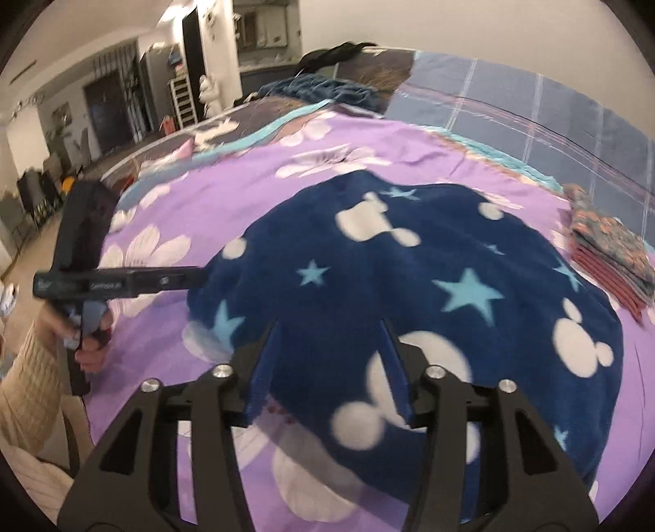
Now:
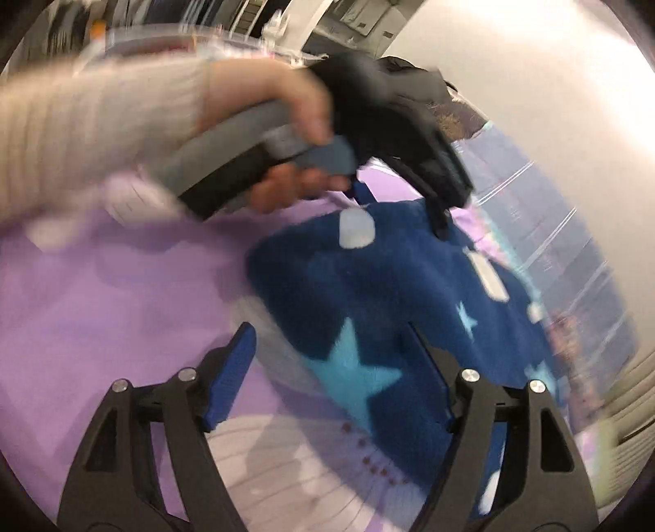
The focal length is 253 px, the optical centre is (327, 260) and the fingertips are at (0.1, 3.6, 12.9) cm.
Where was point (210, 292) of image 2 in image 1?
[165, 339]
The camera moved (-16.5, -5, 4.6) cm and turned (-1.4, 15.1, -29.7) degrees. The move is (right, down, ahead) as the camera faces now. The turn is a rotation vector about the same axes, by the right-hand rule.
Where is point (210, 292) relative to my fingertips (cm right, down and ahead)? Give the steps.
Match in image 1: (165, 339)
Lens distortion: too large to triangulate
Estimated depth ≈ 13.0 cm
Right of the camera ≈ -6.6 cm
Down from the camera ≈ 1.8 cm
Offset = (right, down, depth) - fingertips = (-6.6, 1.8, 13.0) - (0.1, 3.6, 12.9) = (-6.7, -1.8, 0.1) cm
If I closed now, would that point be between the fingertips? no
